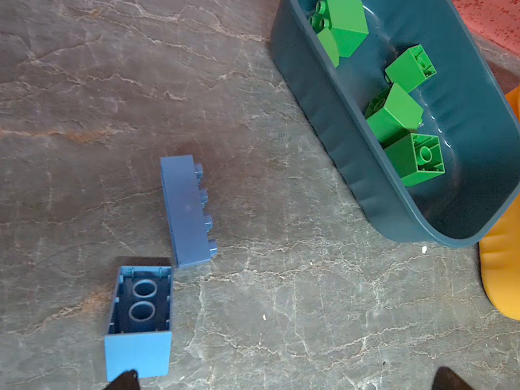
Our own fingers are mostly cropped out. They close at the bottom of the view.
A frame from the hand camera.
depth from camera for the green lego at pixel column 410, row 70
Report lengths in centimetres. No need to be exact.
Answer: 28
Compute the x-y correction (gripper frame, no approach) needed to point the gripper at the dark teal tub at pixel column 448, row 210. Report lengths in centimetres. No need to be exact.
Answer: right 16; down 4
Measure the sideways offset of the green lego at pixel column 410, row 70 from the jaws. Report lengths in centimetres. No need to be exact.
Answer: right 12
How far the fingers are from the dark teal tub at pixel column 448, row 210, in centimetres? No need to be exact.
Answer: 26
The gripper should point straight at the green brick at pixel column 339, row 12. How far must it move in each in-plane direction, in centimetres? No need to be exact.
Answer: right 5; up 12
